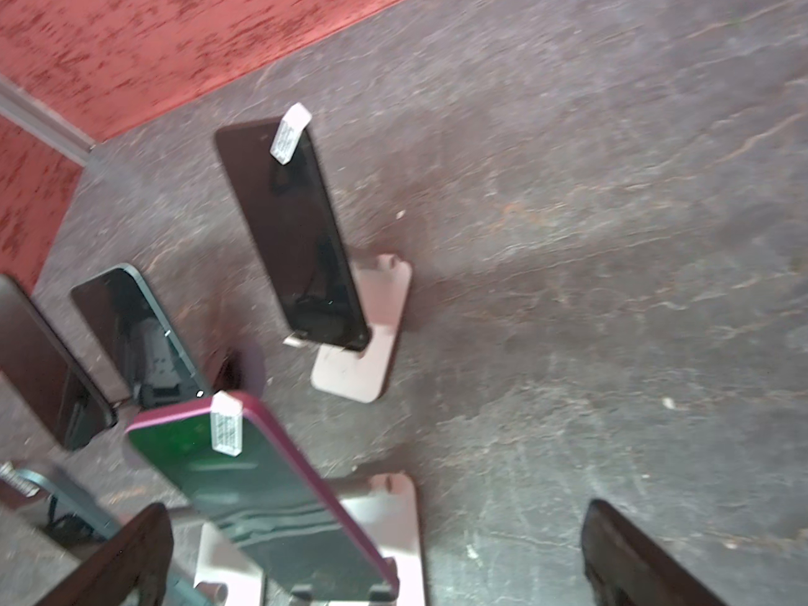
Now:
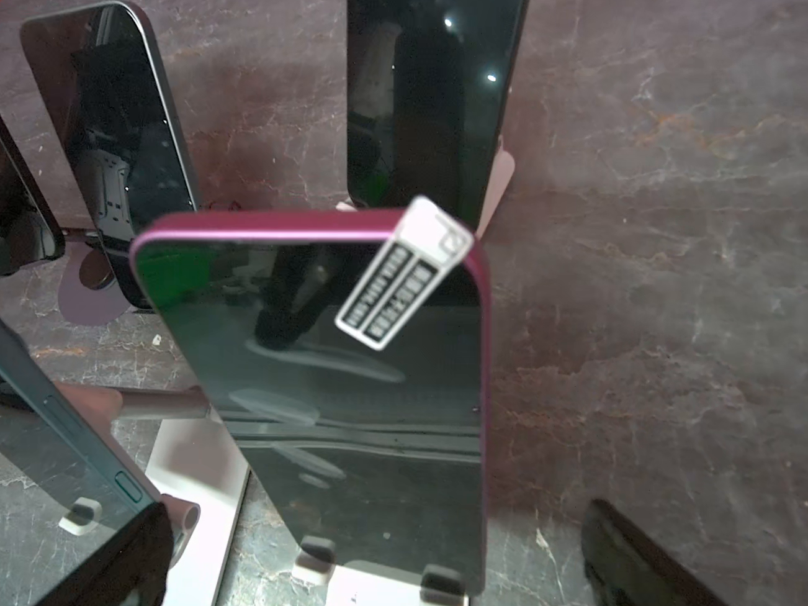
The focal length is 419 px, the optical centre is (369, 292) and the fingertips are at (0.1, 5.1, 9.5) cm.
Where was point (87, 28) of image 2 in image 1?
[106, 283]
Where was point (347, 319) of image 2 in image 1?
[221, 444]
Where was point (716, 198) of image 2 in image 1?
[549, 258]
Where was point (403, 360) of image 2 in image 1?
[255, 456]
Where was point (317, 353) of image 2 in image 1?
[220, 462]
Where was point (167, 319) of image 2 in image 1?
[157, 464]
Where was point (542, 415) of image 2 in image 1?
[458, 455]
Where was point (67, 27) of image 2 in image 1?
[94, 286]
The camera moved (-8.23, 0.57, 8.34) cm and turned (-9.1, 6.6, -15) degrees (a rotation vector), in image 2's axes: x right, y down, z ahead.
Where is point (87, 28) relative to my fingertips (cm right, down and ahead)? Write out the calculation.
Match in image 1: (106, 283)
Lens distortion: small, but non-square pixels can throw off triangulation
Depth ≈ 18.9 cm
Right of the camera ≈ -12.8 cm
Down from the camera ≈ -11.1 cm
Offset = (right, down, depth) - fingertips = (-12.8, -11.1, 18.9) - (0.1, 5.1, 9.5) = (-12.9, -16.2, 9.4) cm
Is that point where the fingertips would close? no
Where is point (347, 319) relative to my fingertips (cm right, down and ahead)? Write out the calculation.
Match in image 1: (221, 444)
Lens distortion: small
Corrected for the turn = (221, 444) rotated by (9.1, -6.6, 15) degrees = (144, 329)
Disparity in x = 144 - 347 = -203 px
Pixels from centre = 144 - 369 = -225 px
Depth = (focal length * move right - pixels from centre * move ahead) / disparity = (419 * (-8.23) - (-225) * 8.34) / (-203) = (-3448.37 - (-1876.5)) / (-203) = -1571.87 / (-203) = 7.7 cm
Right of the camera = (x - centre x) * depth / focal length = (347 - 369) * 7.7 / 419 = -0.4 cm
Down from the camera = (y - centre y) * depth / focal length = (319 - 292) * 7.7 / 419 = 0.5 cm
Offset = (right, down, depth) - fingertips = (-0.4, 0.5, 7.7) - (0.1, 5.1, 9.5) = (-0.5, -4.6, -1.8) cm
Is that point where the fingertips would close? no
